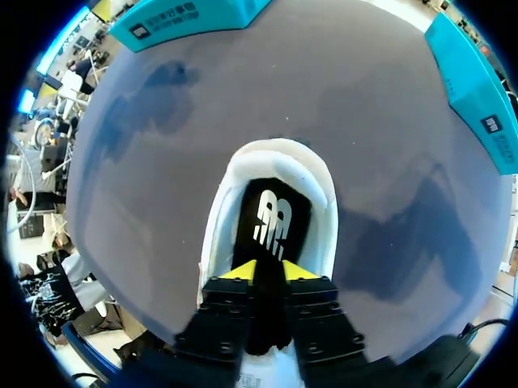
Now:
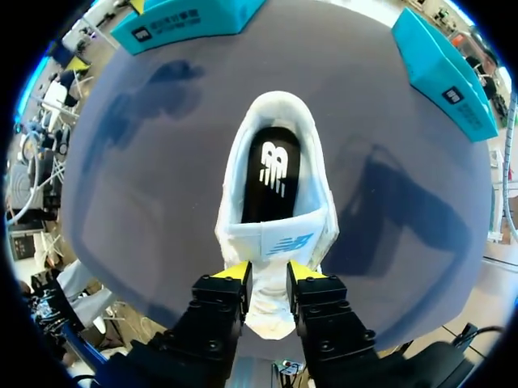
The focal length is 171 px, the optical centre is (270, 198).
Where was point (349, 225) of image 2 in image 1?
[353, 278]
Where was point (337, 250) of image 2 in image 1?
hidden
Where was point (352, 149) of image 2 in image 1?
[373, 189]
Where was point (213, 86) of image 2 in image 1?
[208, 95]
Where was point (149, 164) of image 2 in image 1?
[139, 184]
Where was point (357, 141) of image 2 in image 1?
[381, 179]
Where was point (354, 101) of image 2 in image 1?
[384, 124]
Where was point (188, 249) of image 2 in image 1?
[178, 279]
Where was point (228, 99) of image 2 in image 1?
[224, 114]
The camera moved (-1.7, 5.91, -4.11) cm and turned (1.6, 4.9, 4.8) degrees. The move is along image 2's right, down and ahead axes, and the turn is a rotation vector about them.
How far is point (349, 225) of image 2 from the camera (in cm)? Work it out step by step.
Same point in image 1: (353, 278)
Lens distortion: too large to triangulate
Depth ~ 22.6 cm
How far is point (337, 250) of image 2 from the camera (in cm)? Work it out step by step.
Same point in image 1: hidden, so can't triangulate
Depth ~ 22.6 cm
